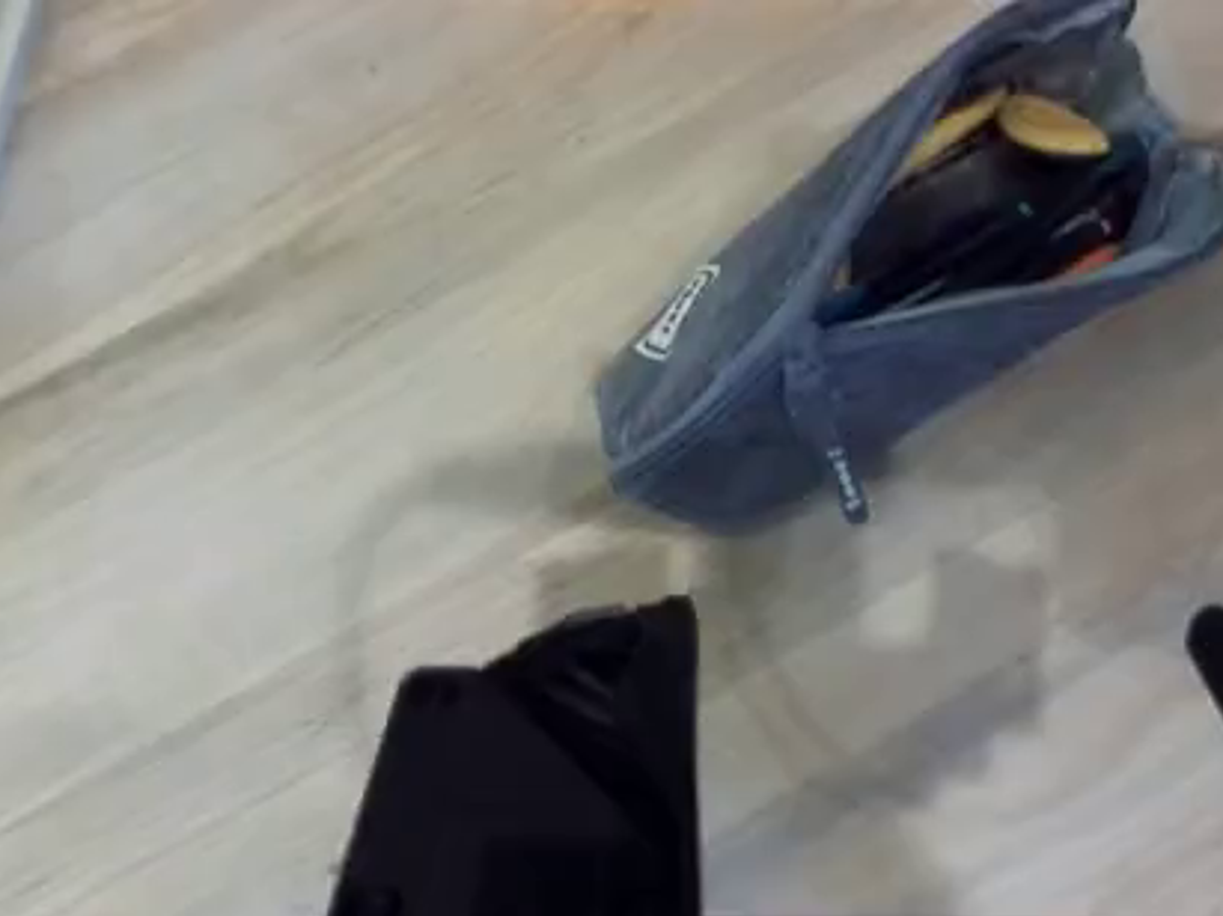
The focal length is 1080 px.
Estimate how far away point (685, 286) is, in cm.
37.5
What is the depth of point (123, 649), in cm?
40.2
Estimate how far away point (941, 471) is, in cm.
41.7
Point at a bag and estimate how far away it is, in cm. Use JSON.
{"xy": [763, 397], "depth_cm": 33.1}
